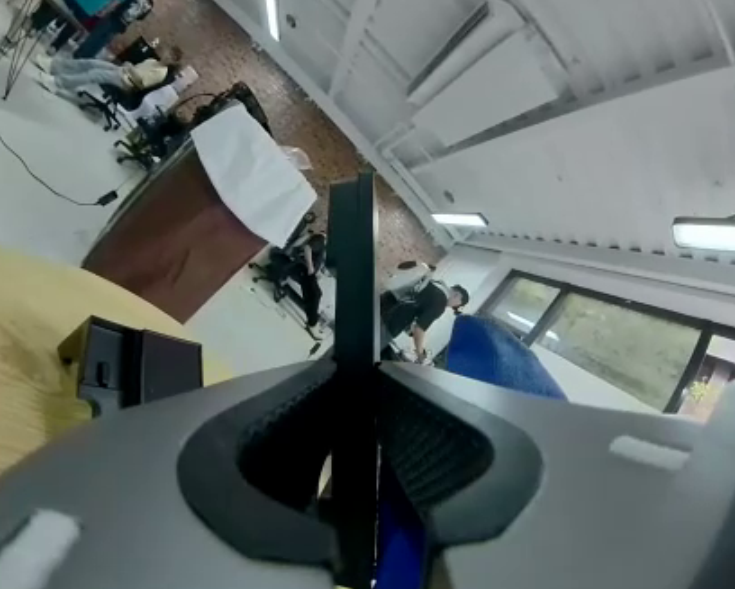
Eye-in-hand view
<question>Along the viewing direction, how far away is point 308,344?
A. 335 centimeters
B. 561 centimeters
C. 939 centimeters</question>
<answer>A. 335 centimeters</answer>
<question>What distance is there between point 535,247 and point 262,85?
A. 289 centimeters
B. 745 centimeters
C. 180 centimeters
D. 464 centimeters</question>
<answer>D. 464 centimeters</answer>
<question>how far away is point 262,85 from the camera in this shot
A. 322 centimeters
B. 191 centimeters</question>
<answer>A. 322 centimeters</answer>
<question>Of the two, point 519,353 and point 152,99, which one is farther back?
A. point 152,99
B. point 519,353</question>
<answer>A. point 152,99</answer>
<question>Which sits closer to the camera, point 489,89 or point 600,319, in this frame?
A. point 489,89
B. point 600,319</question>
<answer>A. point 489,89</answer>
<question>What depth does the camera see point 535,247 at?
A. 553 centimeters
B. 315 centimeters</question>
<answer>B. 315 centimeters</answer>
<question>how far apart point 152,99 and point 600,319
A. 158 centimeters
B. 81 centimeters
C. 309 centimeters
D. 603 centimeters</question>
<answer>D. 603 centimeters</answer>
